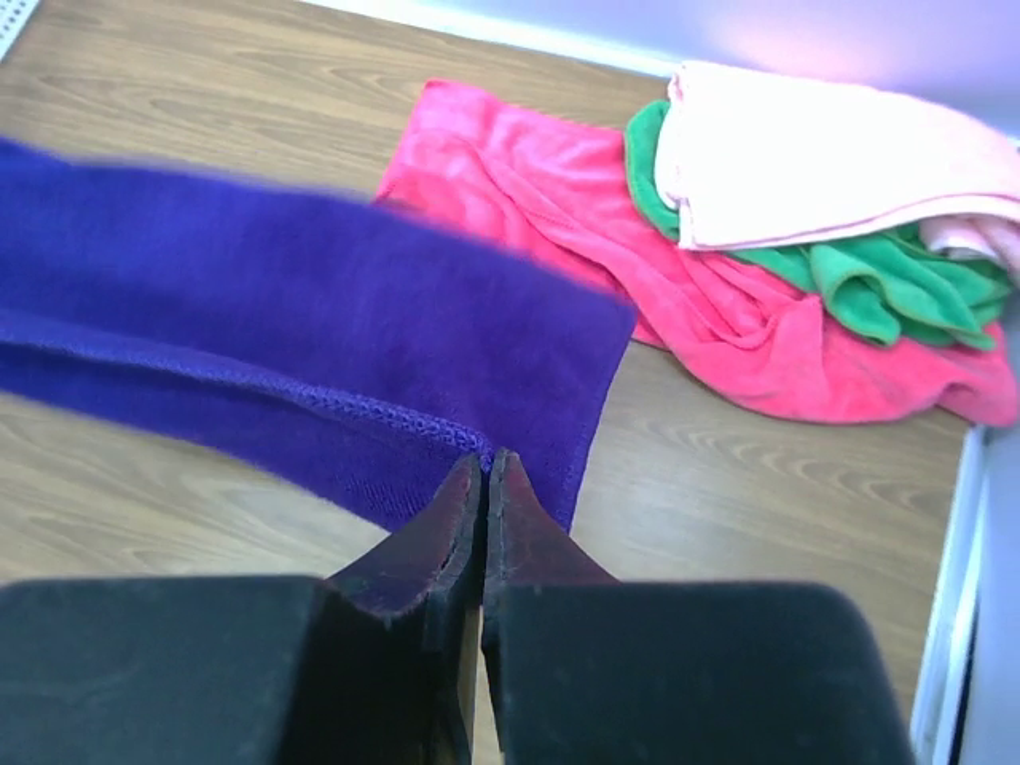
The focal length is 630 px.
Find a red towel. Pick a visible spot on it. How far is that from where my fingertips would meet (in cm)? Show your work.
Where the fingertips would meet: at (491, 468), depth ~ 14.9 cm
Red towel: at (533, 182), depth ~ 51.2 cm
Forward = object depth - fingertip depth = 51.2 - 14.9 = 36.3 cm
Right of the fingertips ~ 2.1 cm
Down from the fingertips ~ -18.6 cm
Total distance = sqrt(forward**2 + right**2 + down**2) = sqrt(36.3**2 + 2.1**2 + (-18.6)**2) = 40.8 cm
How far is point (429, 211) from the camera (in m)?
0.52
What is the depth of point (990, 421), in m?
0.45
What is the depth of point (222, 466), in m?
0.50
